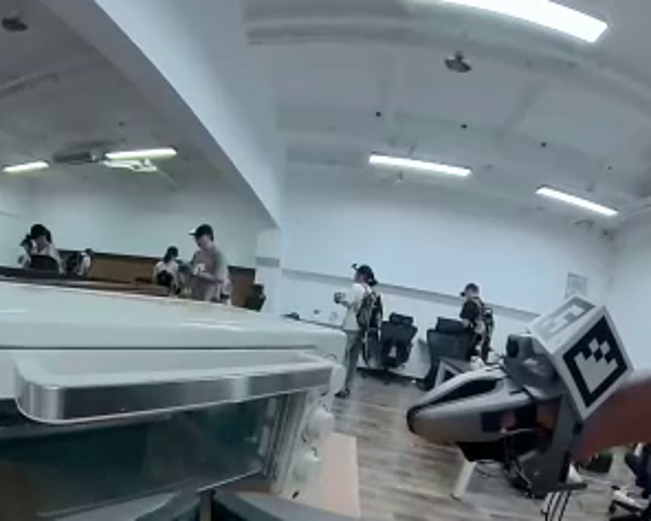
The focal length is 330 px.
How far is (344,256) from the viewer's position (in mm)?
5177

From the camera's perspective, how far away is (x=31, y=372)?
114 millimetres

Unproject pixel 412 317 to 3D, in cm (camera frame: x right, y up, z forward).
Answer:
(127.0, -79.2, 501.7)

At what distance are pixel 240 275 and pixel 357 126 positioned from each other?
2665mm

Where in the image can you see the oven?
(113, 418)

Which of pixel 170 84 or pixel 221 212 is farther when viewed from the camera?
pixel 221 212

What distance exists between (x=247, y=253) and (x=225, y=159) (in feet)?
7.957

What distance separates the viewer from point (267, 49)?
3.226m

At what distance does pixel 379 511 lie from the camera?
1624 millimetres

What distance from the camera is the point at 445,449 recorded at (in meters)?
2.777

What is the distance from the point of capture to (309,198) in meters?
5.307

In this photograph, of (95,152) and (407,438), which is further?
(95,152)

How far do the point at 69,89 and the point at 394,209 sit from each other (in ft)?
15.288

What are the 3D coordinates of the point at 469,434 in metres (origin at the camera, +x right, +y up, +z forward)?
(0.132, -0.140, 0.273)

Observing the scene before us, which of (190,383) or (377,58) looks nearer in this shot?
(190,383)

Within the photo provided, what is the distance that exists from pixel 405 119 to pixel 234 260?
306.3 centimetres

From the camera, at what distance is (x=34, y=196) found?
4.411m

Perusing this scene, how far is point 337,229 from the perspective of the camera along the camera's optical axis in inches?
206.07
